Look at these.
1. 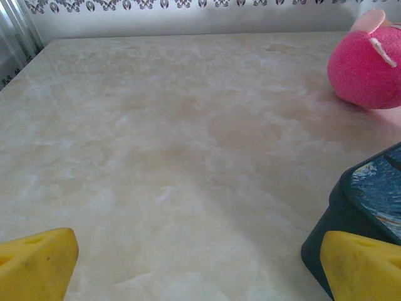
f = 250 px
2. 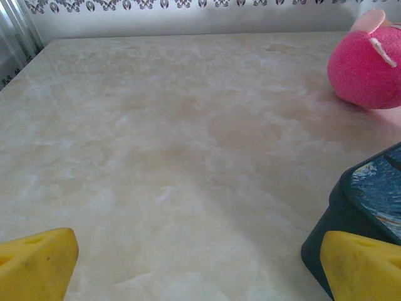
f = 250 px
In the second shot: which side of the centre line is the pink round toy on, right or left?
Right
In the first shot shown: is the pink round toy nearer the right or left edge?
Right
